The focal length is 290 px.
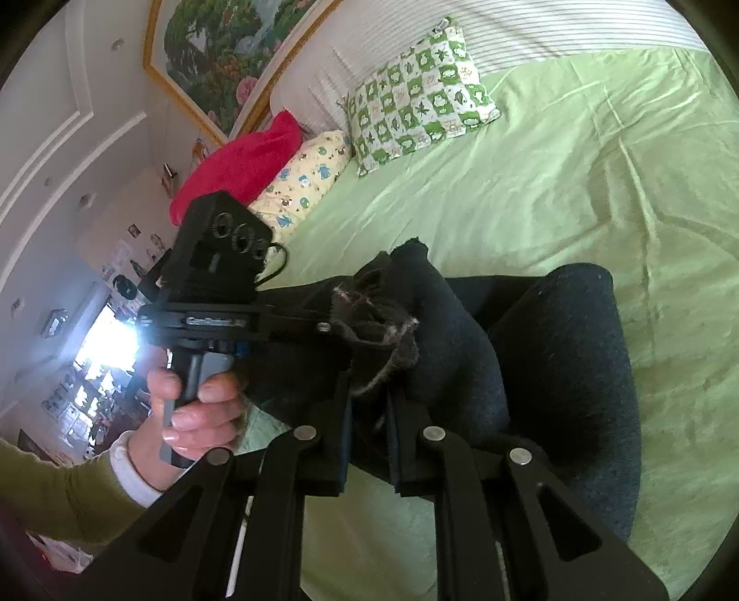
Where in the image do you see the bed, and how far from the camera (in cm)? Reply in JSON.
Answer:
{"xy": [577, 184], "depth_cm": 18.6}

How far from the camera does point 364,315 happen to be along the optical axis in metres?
0.122

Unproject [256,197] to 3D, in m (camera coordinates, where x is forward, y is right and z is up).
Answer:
(0.633, -0.278, 0.263)

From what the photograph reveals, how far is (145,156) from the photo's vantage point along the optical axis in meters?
1.974

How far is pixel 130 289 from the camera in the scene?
84.54 inches

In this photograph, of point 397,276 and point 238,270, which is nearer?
point 397,276

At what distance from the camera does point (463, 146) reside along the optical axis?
1.216ft

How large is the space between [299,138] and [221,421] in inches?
29.97

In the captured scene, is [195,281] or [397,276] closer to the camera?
[397,276]

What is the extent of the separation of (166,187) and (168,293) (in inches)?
123.20

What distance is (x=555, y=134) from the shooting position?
24.7cm

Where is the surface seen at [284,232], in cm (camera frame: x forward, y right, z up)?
(63.2, -19.7, 16.5)

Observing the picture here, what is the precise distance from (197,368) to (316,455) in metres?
0.132

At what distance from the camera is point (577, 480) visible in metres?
0.065

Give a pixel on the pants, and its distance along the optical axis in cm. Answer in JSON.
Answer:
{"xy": [545, 351], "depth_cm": 9.2}

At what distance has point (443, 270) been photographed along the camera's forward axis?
23.3 centimetres

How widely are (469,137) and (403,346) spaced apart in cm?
41.6

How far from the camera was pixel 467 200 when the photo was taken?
0.275 meters

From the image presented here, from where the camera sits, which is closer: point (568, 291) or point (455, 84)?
point (568, 291)

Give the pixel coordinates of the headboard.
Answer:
[530,33]
